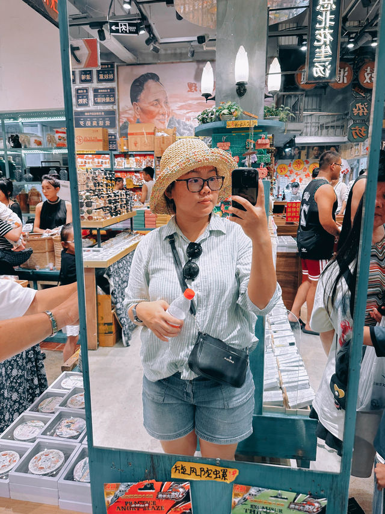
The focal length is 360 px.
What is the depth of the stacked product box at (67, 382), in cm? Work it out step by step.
Edge pixels: (47, 388), (83, 386)
Actual size ~ 19.5 cm
Size in pixels = sqrt((83 - 47)**2 + (388 - 386)**2) = 36 px
Distance from the camera = focal length * actual size / size in pixels = 360 * 19.5 / 36 = 195.0 cm
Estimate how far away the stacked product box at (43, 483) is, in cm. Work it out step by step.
Edge pixels: (50, 441), (29, 501)
Actual size ~ 23.9 cm
Size in pixels = sqrt((50 - 29)**2 + (501 - 441)**2) = 64 px
Distance from the camera = focal length * actual size / size in pixels = 360 * 23.9 / 64 = 134.4 cm
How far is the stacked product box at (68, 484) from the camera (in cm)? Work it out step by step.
Edge pixels: (84, 444), (88, 513)
Actual size ~ 25.4 cm
Size in pixels = sqrt((88 - 84)**2 + (513 - 444)**2) = 69 px
Distance from the camera = focal length * actual size / size in pixels = 360 * 25.4 / 69 = 132.5 cm
